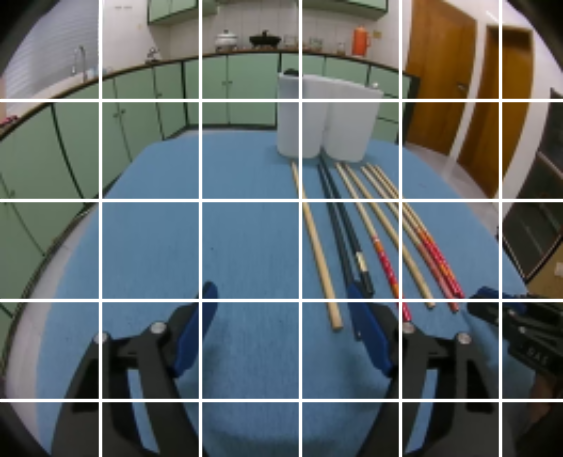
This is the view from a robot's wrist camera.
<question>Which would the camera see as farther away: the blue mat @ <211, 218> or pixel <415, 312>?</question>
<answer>The blue mat @ <211, 218>.</answer>
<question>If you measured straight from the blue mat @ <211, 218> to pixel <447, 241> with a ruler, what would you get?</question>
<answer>About 10.3 inches.</answer>
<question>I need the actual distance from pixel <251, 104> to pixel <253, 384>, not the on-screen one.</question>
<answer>About 78.8 inches.</answer>
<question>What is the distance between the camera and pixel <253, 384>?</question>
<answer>About 4.0 inches.</answer>
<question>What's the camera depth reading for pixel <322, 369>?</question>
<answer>About 4.4 inches.</answer>
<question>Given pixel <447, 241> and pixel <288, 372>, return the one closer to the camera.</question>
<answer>Pixel <288, 372>.</answer>
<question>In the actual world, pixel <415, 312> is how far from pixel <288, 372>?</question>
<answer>About 4.2 inches.</answer>
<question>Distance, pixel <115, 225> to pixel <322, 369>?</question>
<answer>About 9.5 inches.</answer>
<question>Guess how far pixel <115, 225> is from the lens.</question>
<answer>About 7.4 inches.</answer>
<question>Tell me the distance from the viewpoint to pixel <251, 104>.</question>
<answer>About 66.0 inches.</answer>
